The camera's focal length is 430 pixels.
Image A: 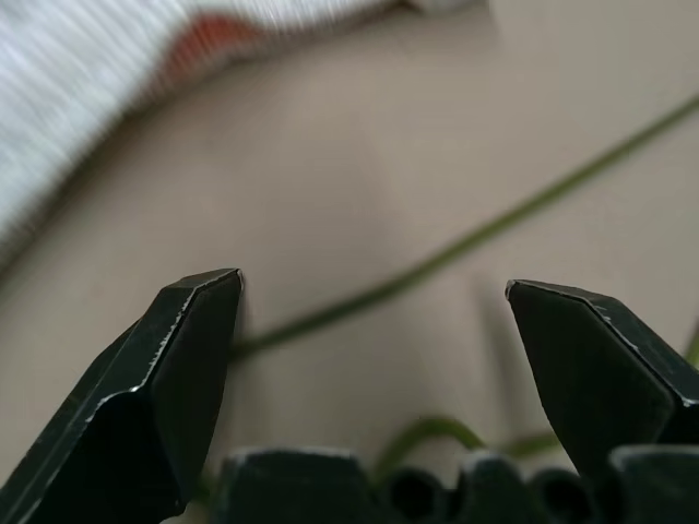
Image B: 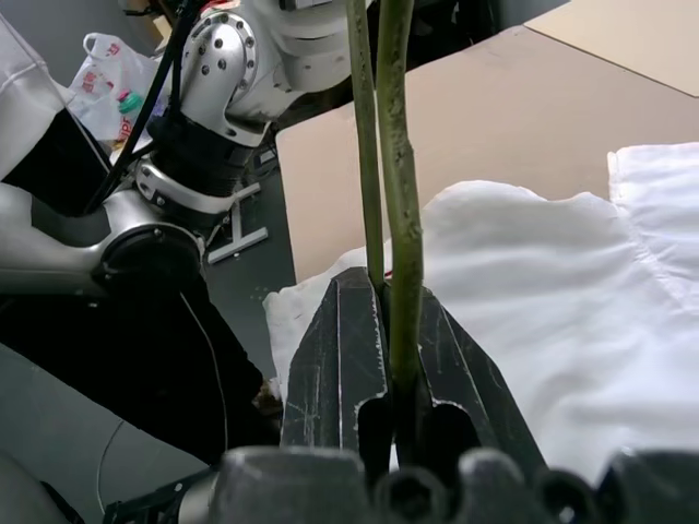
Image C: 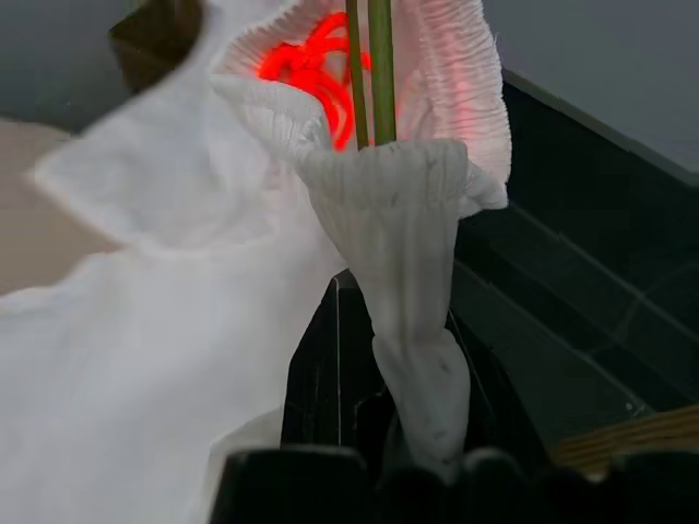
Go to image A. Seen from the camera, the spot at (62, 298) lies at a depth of 8.9 centimeters.
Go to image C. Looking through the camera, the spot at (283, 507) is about 4.6 centimeters away.
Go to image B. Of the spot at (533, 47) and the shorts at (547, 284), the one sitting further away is the spot at (533, 47).
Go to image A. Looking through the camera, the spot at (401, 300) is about 10.9 centimeters away.
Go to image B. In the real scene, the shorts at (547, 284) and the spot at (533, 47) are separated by 40.0 centimeters, point to point.
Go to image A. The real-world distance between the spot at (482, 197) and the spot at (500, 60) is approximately 4.9 centimeters.
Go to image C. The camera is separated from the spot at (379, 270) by 6.2 centimeters.
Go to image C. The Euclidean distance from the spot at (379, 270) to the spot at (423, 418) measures 2.2 centimeters.
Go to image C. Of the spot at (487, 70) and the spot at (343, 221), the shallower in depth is the spot at (343, 221).
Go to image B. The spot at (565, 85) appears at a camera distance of 45.1 centimeters.
